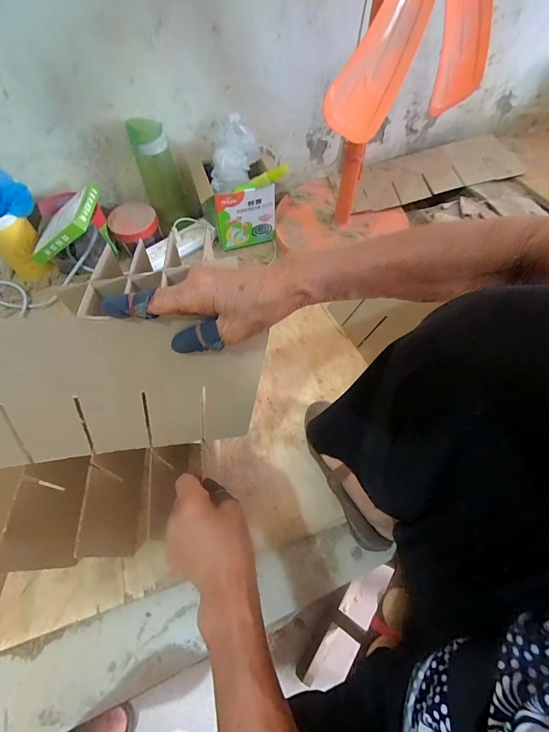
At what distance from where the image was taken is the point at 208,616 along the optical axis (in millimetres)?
279

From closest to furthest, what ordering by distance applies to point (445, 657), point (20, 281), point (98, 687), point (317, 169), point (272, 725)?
point (272, 725) < point (445, 657) < point (98, 687) < point (20, 281) < point (317, 169)

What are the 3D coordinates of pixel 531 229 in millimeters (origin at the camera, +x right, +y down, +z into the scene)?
(194, -103, 249)

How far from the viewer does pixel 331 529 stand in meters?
0.50

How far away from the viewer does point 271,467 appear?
531mm

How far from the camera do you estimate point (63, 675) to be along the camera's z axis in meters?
0.43

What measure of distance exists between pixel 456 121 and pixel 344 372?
79.9 cm

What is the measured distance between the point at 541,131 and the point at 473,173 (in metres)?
0.40

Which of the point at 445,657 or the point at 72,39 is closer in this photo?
the point at 445,657

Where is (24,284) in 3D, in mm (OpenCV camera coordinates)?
(-556, -181, 732)

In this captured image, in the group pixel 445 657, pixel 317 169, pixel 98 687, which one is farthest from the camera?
pixel 317 169

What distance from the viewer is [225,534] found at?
0.972 ft

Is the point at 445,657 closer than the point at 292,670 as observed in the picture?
Yes

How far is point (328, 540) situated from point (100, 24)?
916 mm

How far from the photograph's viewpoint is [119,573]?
470 mm

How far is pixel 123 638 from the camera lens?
0.45 meters

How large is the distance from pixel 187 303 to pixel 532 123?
128.2cm

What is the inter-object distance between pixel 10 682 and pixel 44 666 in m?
0.04

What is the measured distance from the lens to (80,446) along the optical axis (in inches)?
14.05

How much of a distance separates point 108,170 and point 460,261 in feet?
2.54

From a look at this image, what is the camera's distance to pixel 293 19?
0.62m

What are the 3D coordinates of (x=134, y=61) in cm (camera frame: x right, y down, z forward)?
(-25.8, -56.1, 60.7)

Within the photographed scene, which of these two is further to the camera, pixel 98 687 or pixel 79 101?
pixel 79 101
